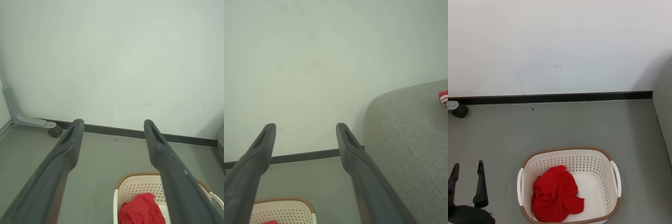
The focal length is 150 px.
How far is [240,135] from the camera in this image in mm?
688

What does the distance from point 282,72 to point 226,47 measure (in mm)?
218

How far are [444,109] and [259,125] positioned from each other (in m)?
0.665

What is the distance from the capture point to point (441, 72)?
59.6 centimetres

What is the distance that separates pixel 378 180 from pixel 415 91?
18.75 inches

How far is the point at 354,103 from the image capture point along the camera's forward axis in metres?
0.640

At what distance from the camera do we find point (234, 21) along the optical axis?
0.476 m

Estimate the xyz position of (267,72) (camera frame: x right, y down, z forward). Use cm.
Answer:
(-25.9, -15.3, 56.3)

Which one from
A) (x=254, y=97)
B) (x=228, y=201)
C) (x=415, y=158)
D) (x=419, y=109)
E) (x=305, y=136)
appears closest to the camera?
(x=228, y=201)

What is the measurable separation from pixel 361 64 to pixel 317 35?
178mm

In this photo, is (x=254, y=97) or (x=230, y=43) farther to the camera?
(x=254, y=97)

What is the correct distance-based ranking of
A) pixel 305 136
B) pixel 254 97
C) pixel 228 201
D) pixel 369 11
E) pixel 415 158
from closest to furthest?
1. pixel 228 201
2. pixel 415 158
3. pixel 369 11
4. pixel 254 97
5. pixel 305 136

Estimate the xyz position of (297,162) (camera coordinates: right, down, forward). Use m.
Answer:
(-0.198, 0.264, 0.760)

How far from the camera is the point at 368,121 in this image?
53.5 centimetres

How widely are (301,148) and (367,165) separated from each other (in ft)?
2.315

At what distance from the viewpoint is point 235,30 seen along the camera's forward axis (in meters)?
0.490

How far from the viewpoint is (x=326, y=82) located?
23.42 inches

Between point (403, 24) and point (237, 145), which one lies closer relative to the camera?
point (403, 24)

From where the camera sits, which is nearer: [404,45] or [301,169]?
[404,45]

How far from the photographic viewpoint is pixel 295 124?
26.61 inches

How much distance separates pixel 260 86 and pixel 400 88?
518 millimetres

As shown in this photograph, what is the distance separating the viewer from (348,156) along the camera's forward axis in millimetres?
83

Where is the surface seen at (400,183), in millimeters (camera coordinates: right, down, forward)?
(125, 138, 306)
